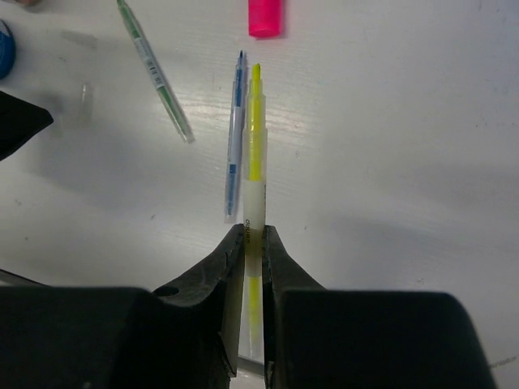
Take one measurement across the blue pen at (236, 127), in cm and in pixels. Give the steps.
Actual size ≈ 14.7 cm
Edge pixels: (229, 223), (242, 51)
Apparent size = √((242 - 229)² + (223 - 51)²) = 172 px
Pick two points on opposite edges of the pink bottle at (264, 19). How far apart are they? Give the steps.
Actual size ≈ 2.5 cm
Edge pixels: (249, 19), (280, 19)
Apparent size = 280 - 249 = 31 px
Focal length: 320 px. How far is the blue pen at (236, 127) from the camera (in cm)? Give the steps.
Distance from the camera = focal length × actual size / apparent size = 320 × 14.7 / 172 = 27.3 cm
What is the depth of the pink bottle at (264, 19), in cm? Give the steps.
Distance from the camera = focal length × actual size / apparent size = 320 × 2.5 / 31 = 25.8 cm
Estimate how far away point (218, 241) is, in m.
0.289
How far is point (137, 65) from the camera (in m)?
0.288
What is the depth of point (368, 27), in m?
0.240
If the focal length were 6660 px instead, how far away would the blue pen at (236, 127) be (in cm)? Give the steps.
Distance from the camera = focal length × actual size / apparent size = 6660 × 14.7 / 172 = 569.2 cm
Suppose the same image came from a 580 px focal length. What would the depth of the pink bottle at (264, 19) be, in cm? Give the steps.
Distance from the camera = focal length × actual size / apparent size = 580 × 2.5 / 31 = 46.8 cm
